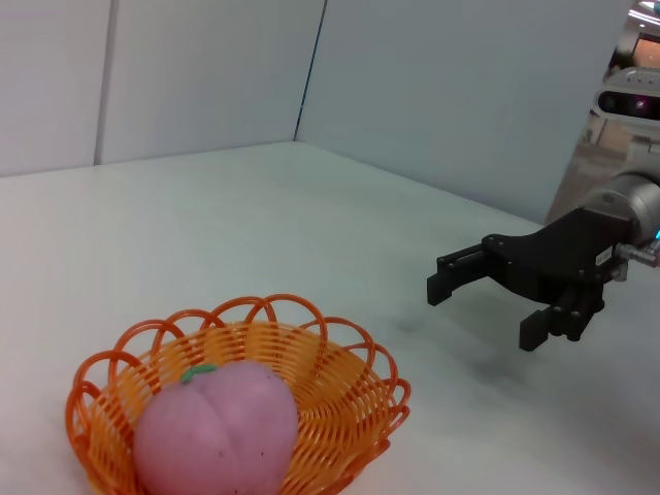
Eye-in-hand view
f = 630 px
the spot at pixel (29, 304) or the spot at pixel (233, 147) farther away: the spot at pixel (233, 147)
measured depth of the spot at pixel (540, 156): 31.8 inches
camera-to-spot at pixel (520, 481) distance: 12.5 inches
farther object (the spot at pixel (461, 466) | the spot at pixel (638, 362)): the spot at pixel (638, 362)
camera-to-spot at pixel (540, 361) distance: 17.7 inches
